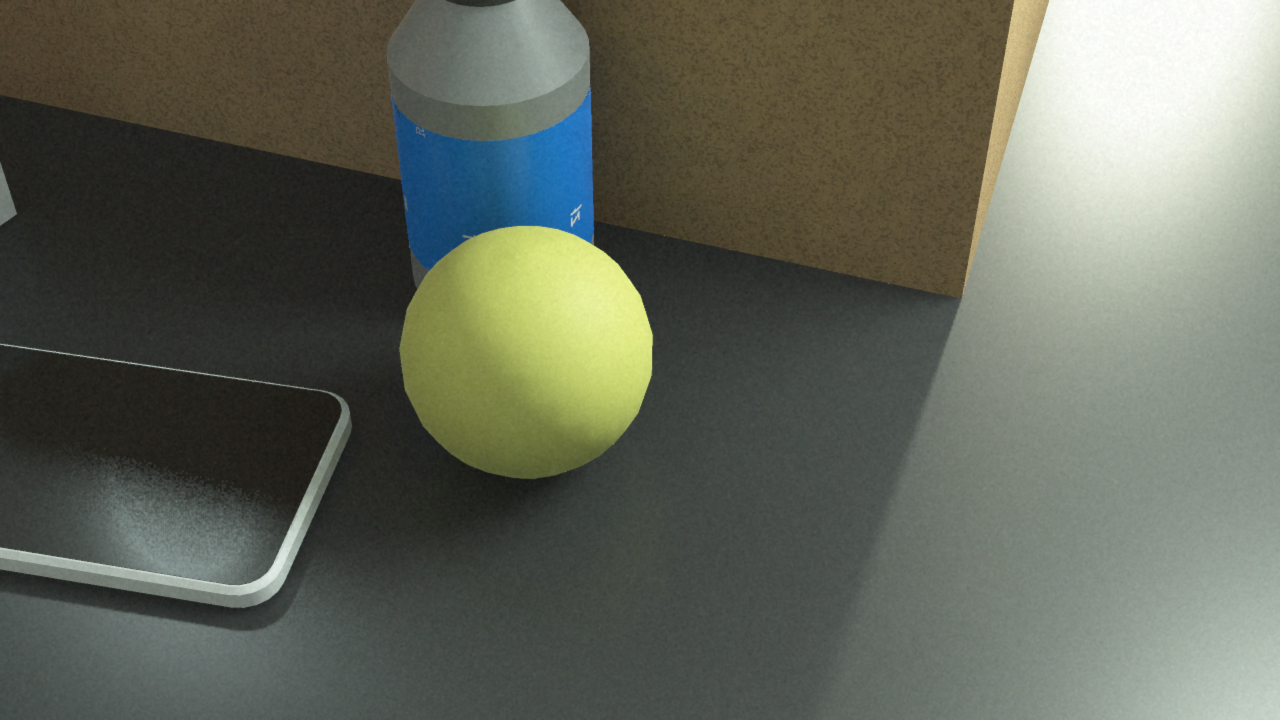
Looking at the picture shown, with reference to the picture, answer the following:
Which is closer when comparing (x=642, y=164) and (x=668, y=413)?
(x=668, y=413)

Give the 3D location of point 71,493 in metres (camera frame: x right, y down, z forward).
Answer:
(-0.150, 0.035, 0.448)

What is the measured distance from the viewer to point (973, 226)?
498 mm

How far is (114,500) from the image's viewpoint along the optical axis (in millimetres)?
446

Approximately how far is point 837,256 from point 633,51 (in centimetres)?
8.9

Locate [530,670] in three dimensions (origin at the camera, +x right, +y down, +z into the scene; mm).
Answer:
(-27, 76, 417)

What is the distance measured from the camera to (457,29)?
449mm

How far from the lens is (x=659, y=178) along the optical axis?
523 millimetres

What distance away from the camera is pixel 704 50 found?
487 millimetres

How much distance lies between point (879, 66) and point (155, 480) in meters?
0.226

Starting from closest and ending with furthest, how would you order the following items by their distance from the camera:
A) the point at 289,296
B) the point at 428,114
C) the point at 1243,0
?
the point at 428,114 → the point at 289,296 → the point at 1243,0

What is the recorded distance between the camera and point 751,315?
1.677 feet

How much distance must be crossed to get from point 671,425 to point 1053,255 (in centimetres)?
14.1

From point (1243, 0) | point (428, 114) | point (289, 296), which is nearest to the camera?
point (428, 114)

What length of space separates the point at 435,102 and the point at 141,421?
11.9 centimetres

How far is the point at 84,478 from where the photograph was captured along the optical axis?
0.452m

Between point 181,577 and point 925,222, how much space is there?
233 millimetres

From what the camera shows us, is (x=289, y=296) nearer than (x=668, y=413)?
No

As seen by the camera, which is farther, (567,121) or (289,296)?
(289,296)

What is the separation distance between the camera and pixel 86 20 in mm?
557

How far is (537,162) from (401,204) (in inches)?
3.70

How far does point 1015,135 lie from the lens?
1.894 feet

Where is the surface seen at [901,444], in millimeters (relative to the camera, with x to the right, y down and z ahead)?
(73, 23, 473)
